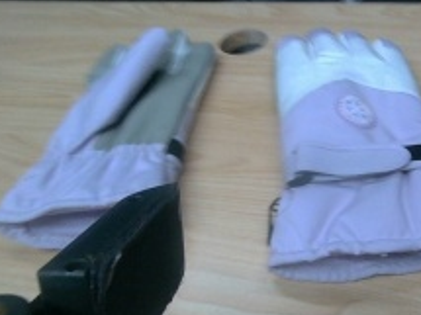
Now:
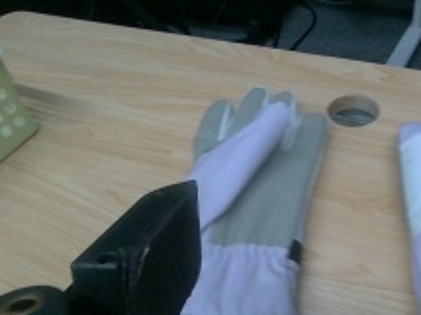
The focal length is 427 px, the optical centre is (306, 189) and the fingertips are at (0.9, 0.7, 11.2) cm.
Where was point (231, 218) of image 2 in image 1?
[117, 130]
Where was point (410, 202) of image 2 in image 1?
[279, 93]
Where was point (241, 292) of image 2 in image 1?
[117, 178]
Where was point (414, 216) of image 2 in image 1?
[282, 103]
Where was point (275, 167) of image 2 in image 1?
[160, 86]
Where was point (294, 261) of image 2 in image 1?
[175, 157]
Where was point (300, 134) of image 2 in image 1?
[187, 60]
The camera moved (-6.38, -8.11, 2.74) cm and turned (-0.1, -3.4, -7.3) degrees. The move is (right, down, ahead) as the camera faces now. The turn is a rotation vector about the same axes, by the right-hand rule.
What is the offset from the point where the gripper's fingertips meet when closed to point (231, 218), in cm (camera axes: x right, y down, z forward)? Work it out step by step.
In image 1: (117, 130)
Lens distortion: small
Without the rotation = (117, 130) rotated by (0.1, 3.4, 7.3) degrees = (155, 109)
Shift in y = 109 - 218 = -109 px
Pixels from centre = 109 - 189 = -80 px
Depth = (focal length · move down - pixels from centre · move ahead) / shift = (427 · (-8.11) - (-80) · 2.74) / (-109) = (-3462.97 - (-219.2)) / (-109) = -3243.77 / (-109) = 29.8 cm
Right of the camera = (x - centre x) · depth / focal length = (231 - 306) · 29.8 / 427 = -5.2 cm
Down from the camera = (y - centre y) · depth / focal length = (218 - 189) · 29.8 / 427 = 2.0 cm
From the fingertips = (right, down, depth) - fingertips = (-5.2, 2.0, 29.8) - (0.9, 0.7, 11.2) = (-6.1, 1.3, 18.6) cm
Would closing now pinch that exact spot? no
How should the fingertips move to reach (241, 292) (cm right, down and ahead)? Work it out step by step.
In image 1: (117, 178)
Lens distortion: small
Without the rotation = (117, 178) rotated by (0.1, 3.4, 7.3) degrees = (149, 156)
Shift in y = 156 - 292 = -136 px
Pixels from centre = 156 - 189 = -33 px
Depth = (focal length · move down - pixels from centre · move ahead) / shift = (427 · (-8.11) - (-33) · 2.74) / (-136) = (-3462.97 - (-90.42)) / (-136) = -3372.55 / (-136) = 24.8 cm
Right of the camera = (x - centre x) · depth / focal length = (241 - 306) · 24.8 / 427 = -3.8 cm
Down from the camera = (y - centre y) · depth / focal length = (292 - 189) · 24.8 / 427 = 6.0 cm
From the fingertips = (right, down, depth) - fingertips = (-3.8, 6.0, 24.8) - (0.9, 0.7, 11.2) = (-4.7, 5.3, 13.6) cm
Would closing now pinch that exact spot? no
